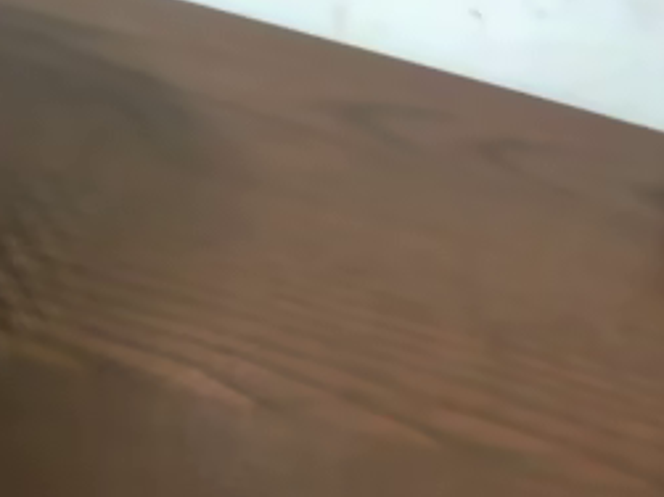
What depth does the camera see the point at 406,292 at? 38.3 centimeters.
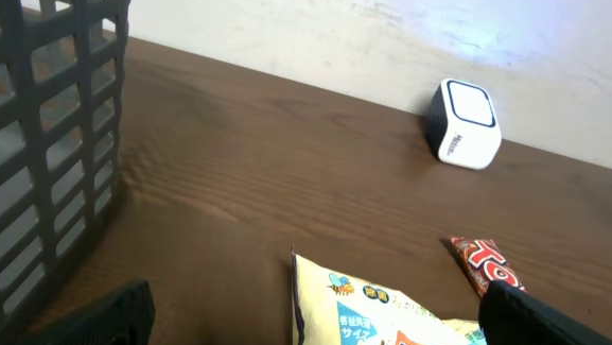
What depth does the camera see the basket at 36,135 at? 14.2 centimeters.
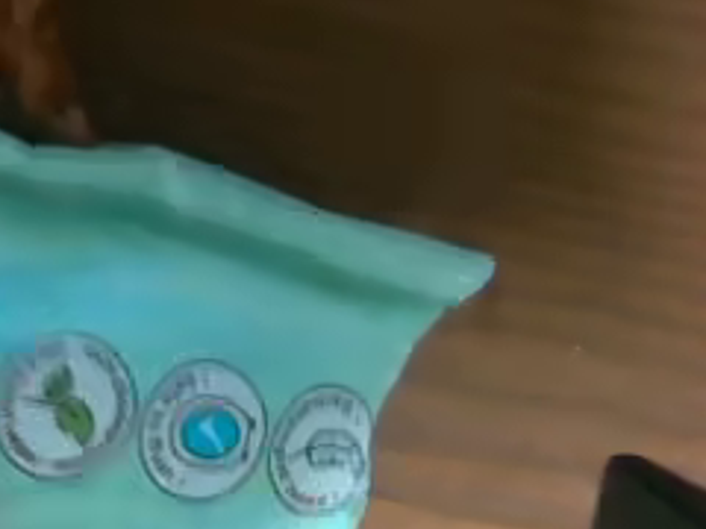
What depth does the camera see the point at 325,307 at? 10.8 centimeters.
